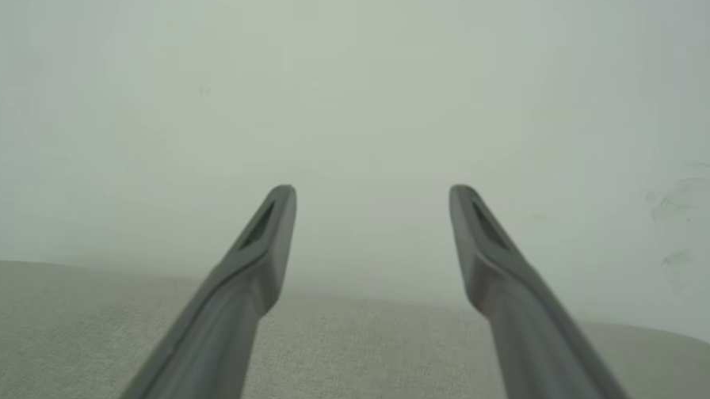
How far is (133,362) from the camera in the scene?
37.7cm

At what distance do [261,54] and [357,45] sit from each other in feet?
0.510

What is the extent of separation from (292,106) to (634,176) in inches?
20.54

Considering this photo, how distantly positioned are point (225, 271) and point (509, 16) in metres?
0.559

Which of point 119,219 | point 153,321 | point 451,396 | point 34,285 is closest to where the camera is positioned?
point 451,396

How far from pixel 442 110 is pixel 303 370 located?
0.395 metres

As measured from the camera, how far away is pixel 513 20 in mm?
510

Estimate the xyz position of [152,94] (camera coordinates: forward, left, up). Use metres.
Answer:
(0.672, 0.352, 0.183)

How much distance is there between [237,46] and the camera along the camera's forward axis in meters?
0.610

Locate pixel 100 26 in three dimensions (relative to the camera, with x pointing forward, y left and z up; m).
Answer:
(0.654, 0.439, 0.298)

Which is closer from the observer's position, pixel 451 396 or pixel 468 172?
pixel 451 396

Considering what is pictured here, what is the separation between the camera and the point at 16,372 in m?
0.360

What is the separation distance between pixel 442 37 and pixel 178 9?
42.3 cm

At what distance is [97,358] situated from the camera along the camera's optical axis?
0.382m

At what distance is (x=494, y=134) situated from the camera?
0.563 metres

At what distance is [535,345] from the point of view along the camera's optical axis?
6.7cm

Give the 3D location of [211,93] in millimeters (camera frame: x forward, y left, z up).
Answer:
(645, 239, 179)

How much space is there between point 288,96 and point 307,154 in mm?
97

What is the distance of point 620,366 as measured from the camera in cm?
38.3

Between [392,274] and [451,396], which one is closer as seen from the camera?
[451,396]

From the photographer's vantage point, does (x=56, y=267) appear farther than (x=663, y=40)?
Yes

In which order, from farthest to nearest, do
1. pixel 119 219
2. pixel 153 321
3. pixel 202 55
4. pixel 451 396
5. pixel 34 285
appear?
pixel 119 219 → pixel 202 55 → pixel 34 285 → pixel 153 321 → pixel 451 396

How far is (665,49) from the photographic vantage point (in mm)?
480
